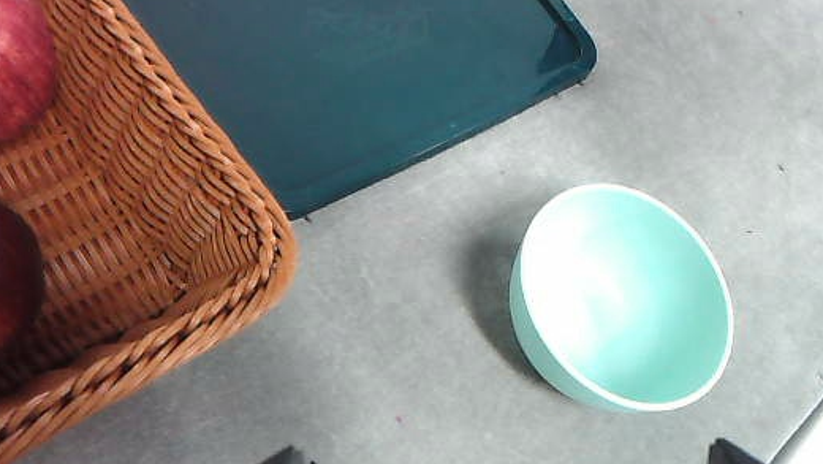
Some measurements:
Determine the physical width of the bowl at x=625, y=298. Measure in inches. It's about 4.7 in across.
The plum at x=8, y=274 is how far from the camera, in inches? Its depth is about 9.6 in.
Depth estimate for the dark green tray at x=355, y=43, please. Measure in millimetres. Roughly 410 mm from the viewpoint.
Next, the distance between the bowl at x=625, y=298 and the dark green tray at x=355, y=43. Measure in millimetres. That's roughly 214 mm.
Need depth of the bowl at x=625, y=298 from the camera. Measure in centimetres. Roughly 42.3 cm from the viewpoint.
